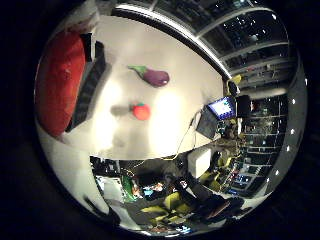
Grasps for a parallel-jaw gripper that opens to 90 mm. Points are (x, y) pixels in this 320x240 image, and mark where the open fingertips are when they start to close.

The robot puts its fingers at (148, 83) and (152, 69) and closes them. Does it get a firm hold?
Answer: Yes

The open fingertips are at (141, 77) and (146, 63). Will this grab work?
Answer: No

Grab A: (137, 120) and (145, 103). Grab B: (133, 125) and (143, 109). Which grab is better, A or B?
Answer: A

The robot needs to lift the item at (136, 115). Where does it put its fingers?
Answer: [[139, 120], [144, 102]]

